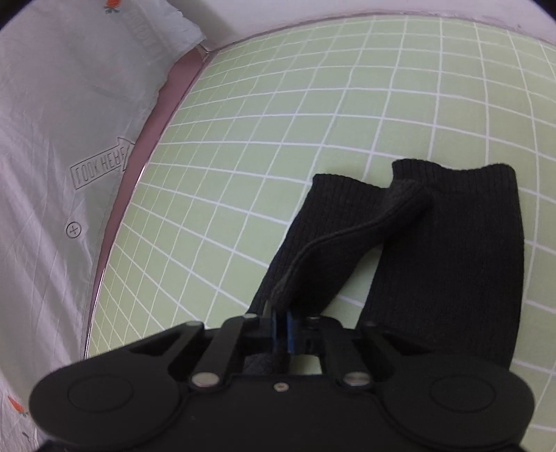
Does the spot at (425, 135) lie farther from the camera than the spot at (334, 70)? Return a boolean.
false
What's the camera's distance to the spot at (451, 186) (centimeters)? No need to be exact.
It's roughly 14 centimeters from the lens.
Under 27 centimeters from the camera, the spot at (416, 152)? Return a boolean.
true
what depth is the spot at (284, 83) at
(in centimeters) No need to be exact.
Depth: 27 centimeters.
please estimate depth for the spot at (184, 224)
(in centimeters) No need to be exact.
The depth is 29 centimeters.
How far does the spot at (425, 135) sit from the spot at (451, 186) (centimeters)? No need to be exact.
6 centimeters or so.
